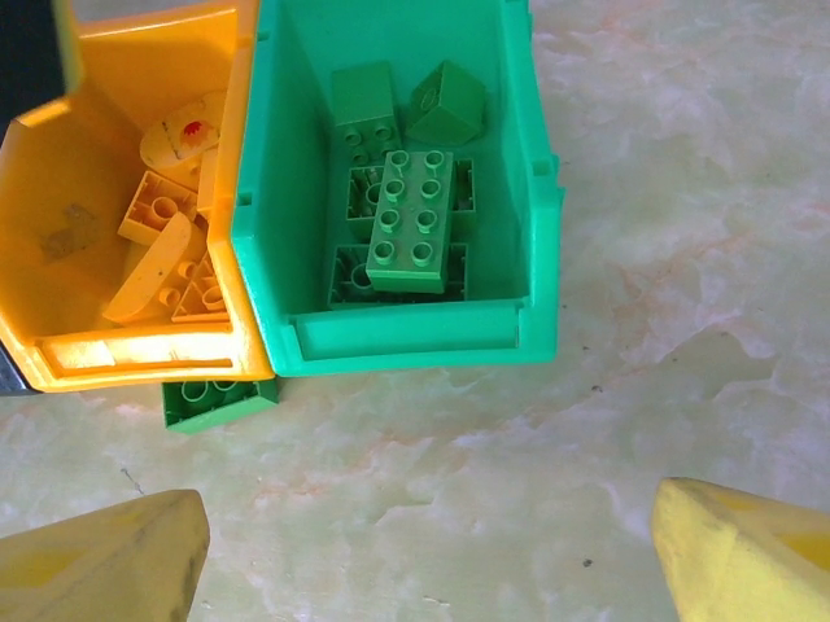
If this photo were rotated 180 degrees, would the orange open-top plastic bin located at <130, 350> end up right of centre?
Yes.
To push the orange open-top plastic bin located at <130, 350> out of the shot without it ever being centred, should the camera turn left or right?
Right.
